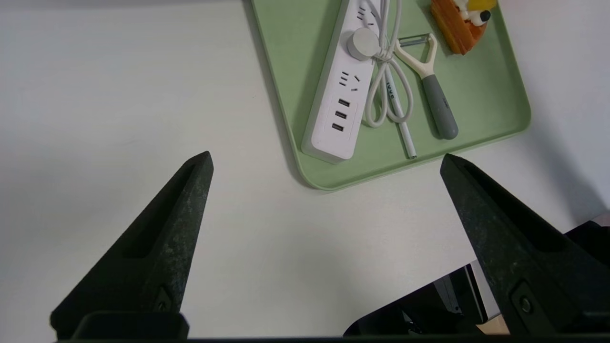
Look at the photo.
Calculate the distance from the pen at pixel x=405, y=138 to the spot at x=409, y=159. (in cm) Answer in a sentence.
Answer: The distance of the pen at pixel x=405, y=138 from the spot at x=409, y=159 is about 2.5 centimeters.
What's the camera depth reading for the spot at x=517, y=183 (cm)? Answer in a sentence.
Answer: As far as I can tell, the spot at x=517, y=183 is 43.8 centimeters from the camera.
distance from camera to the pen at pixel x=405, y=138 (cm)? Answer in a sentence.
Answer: The camera's distance to the pen at pixel x=405, y=138 comes out to 37.1 centimeters.
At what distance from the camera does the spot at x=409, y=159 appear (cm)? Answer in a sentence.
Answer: The camera sees the spot at x=409, y=159 at a depth of 37.4 centimeters.
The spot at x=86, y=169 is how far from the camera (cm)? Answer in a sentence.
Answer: The camera's distance to the spot at x=86, y=169 comes out to 26.1 centimeters.
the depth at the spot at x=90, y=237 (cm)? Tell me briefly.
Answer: The spot at x=90, y=237 sits 25.6 centimeters from the camera.
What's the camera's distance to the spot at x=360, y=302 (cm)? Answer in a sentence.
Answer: The range from the camera to the spot at x=360, y=302 is 33.2 centimeters.
